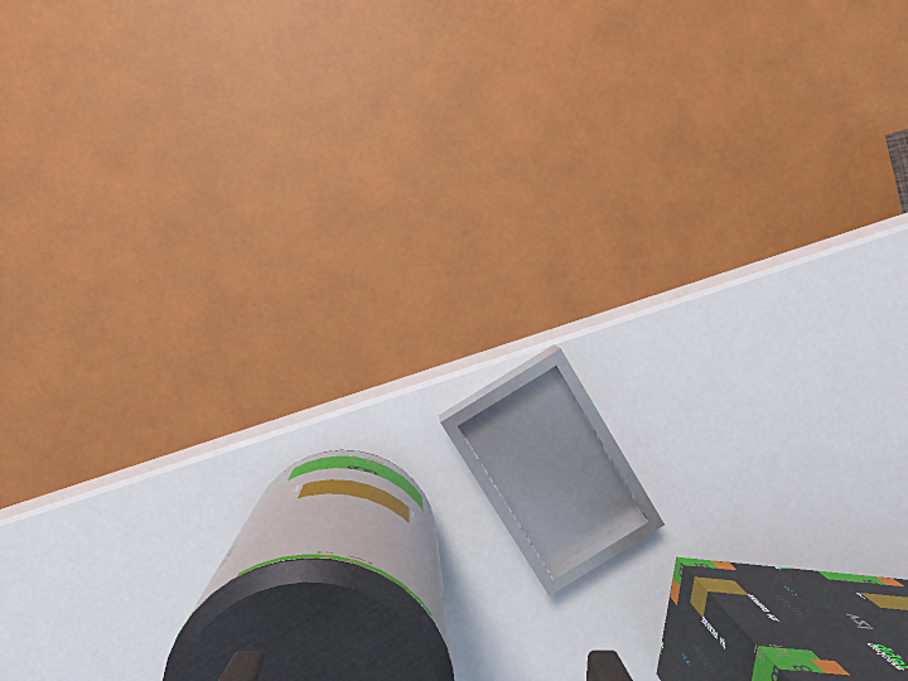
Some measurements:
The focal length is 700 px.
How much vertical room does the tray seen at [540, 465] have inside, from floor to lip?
Approximately 0.008 m.

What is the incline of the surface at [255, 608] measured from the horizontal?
Approximately 0°.

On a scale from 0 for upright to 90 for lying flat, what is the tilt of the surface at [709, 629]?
Approximately 0°.

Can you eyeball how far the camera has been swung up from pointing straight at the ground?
Approximately 8°.

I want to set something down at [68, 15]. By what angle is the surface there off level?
Approximately 0°.

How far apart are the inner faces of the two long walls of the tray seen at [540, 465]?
Approximately 0.045 m.

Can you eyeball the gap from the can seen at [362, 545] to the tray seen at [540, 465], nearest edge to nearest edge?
Approximately 0.021 m.

